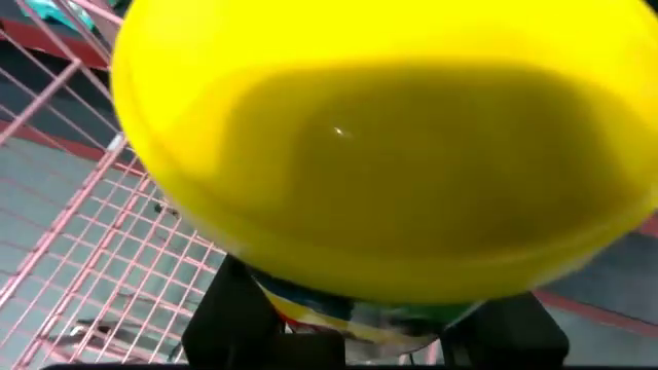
the spot at (564, 297)–the spot at (635, 336) distance (inches): 9
Distance (the spot at (640, 344), the spot at (610, 294)) (inches): 7
camera range to the spot at (640, 344) (inches): 36
the spot at (564, 297) range from camera (inches): 35
camera range to the spot at (635, 336) (inches): 36
the spot at (633, 279) distance from lens (inches): 36
the spot at (570, 281) z distance from camera (inches): 35
